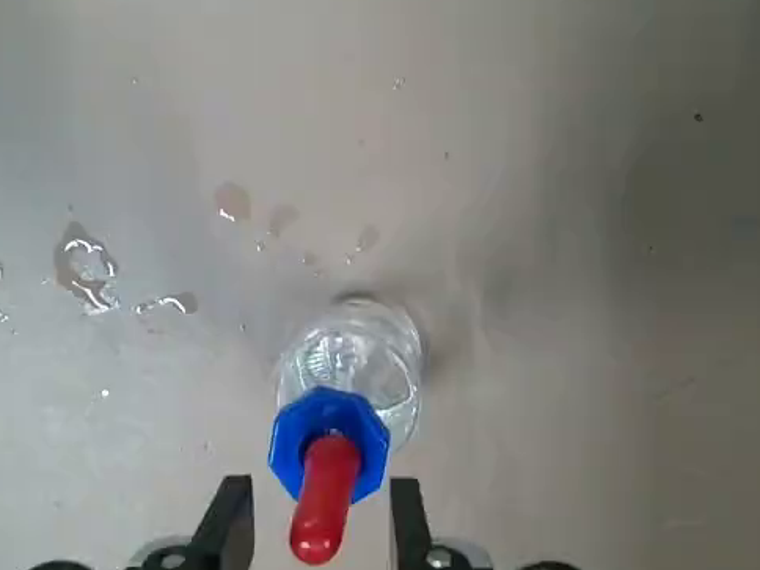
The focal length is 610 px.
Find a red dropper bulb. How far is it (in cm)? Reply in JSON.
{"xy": [332, 462], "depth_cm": 16.3}
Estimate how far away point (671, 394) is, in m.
0.268
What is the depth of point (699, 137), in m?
0.248
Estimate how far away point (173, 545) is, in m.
0.112
